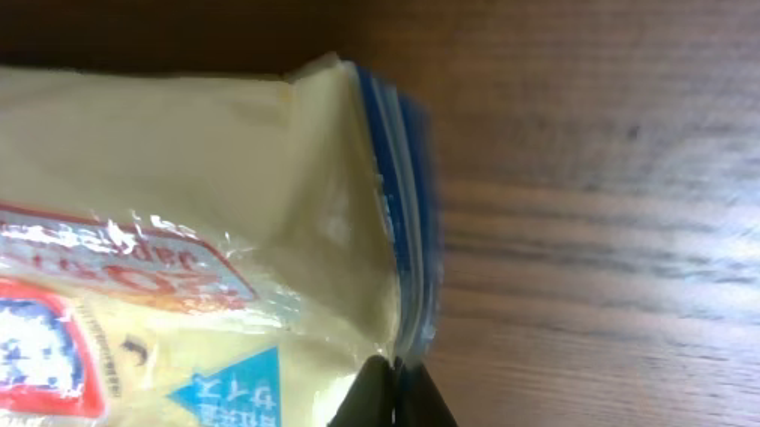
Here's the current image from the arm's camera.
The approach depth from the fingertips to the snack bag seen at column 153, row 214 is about 1.2 centimeters.
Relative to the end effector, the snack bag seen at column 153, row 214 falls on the left.
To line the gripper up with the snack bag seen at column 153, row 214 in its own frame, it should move 4.6 centimeters to the left and 3.0 centimeters up.
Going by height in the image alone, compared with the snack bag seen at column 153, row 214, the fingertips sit lower.
